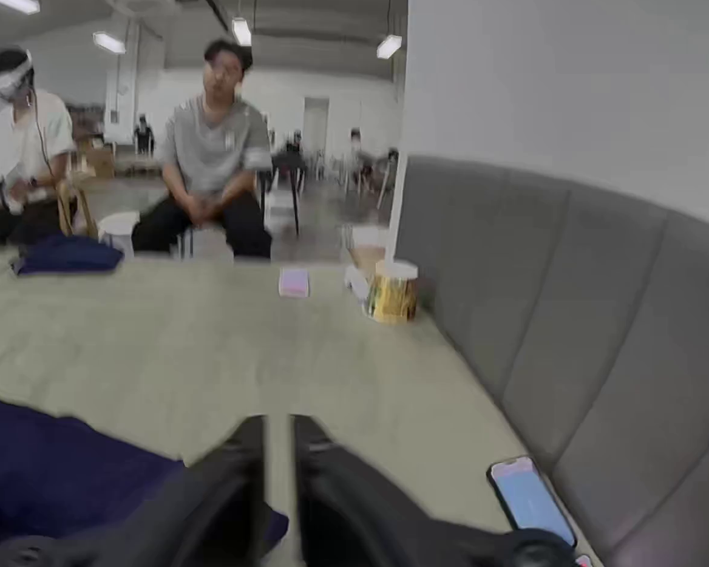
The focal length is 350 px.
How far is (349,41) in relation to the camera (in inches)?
260.09

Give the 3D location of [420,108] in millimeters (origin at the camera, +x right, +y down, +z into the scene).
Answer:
(267, -627, 1160)

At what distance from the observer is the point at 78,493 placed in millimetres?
242

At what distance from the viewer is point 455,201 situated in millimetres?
723

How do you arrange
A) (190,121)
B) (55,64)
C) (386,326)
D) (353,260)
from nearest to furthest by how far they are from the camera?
1. (386,326)
2. (190,121)
3. (353,260)
4. (55,64)

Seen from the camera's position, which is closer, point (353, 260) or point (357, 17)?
point (353, 260)

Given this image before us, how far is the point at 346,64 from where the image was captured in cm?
674.0

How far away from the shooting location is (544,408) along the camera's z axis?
43.6 cm

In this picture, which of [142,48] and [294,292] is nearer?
[294,292]

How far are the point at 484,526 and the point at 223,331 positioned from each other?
1.781 ft

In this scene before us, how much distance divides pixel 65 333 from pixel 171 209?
0.841m

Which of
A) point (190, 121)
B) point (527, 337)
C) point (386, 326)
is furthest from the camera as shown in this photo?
point (190, 121)

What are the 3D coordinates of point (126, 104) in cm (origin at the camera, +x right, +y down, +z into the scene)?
(-499.4, -412.0, 592.0)

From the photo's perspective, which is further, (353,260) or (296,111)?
(296,111)

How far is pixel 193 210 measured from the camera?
1258 mm

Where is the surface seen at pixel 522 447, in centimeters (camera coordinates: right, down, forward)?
(26.8, 24.6, 46.2)

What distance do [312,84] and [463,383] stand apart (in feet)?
25.203

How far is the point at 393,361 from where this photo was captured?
25.02 inches

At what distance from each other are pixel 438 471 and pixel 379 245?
276.5 cm

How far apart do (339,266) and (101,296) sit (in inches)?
27.20

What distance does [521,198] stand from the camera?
513 millimetres

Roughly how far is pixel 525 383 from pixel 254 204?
1213mm

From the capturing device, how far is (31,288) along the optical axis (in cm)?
59.6
